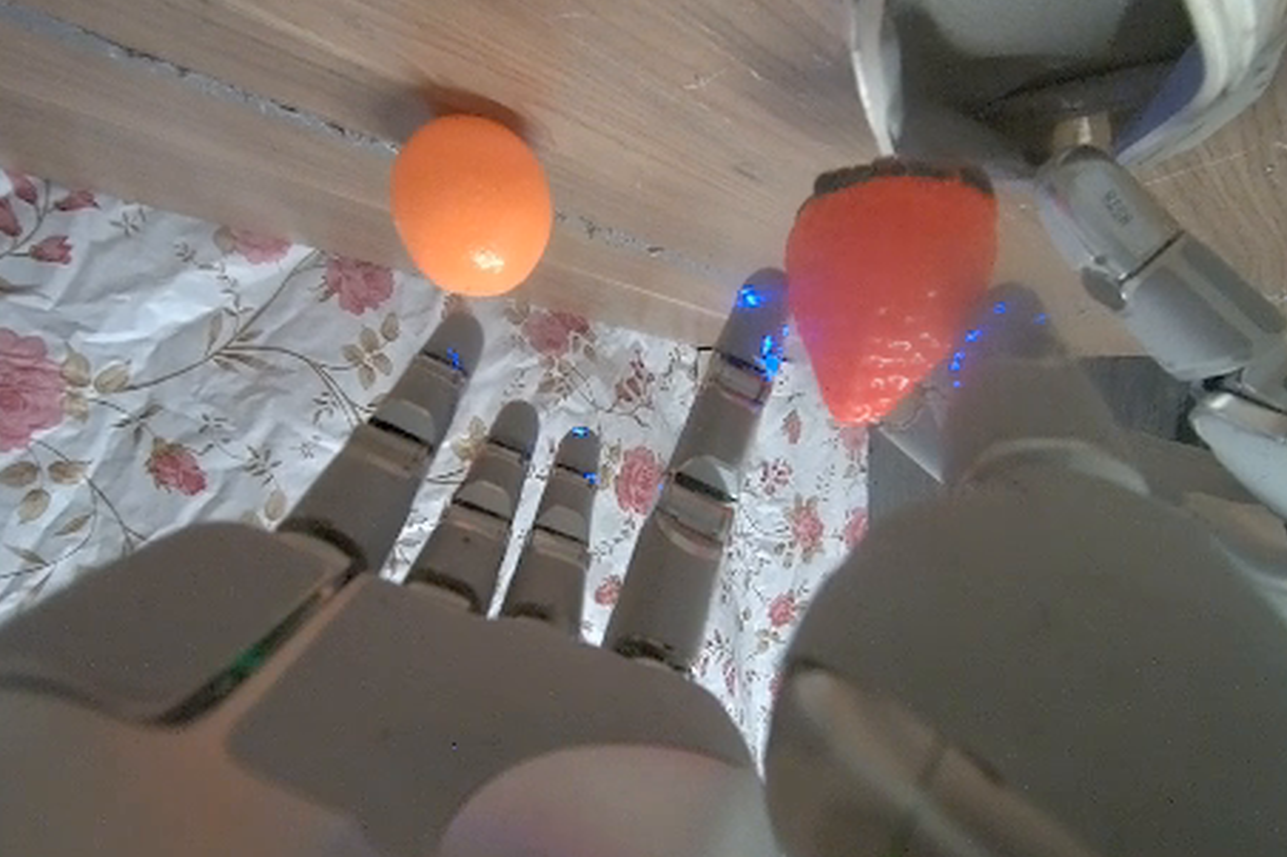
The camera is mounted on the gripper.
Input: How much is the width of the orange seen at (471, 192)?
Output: roughly 68 mm
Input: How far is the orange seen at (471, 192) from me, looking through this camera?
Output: roughly 269 mm
